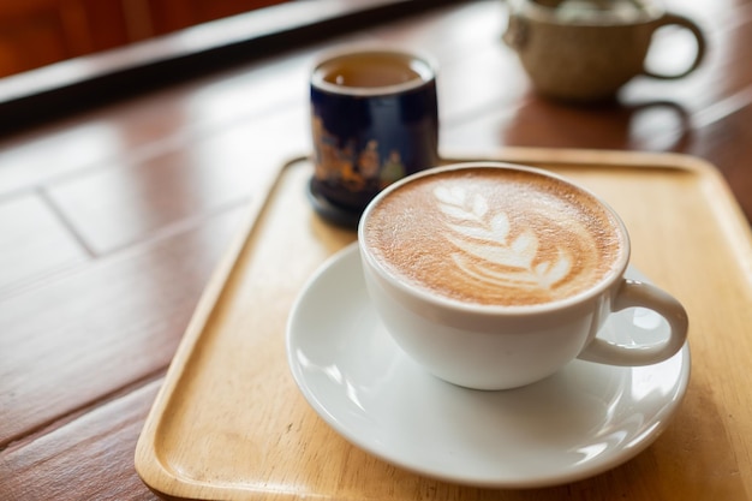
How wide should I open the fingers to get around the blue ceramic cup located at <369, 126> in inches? Roughly 2.6 in.
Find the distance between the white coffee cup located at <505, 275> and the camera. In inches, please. Roughly 16.8 in.
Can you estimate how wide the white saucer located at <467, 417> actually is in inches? Roughly 5.6 in.
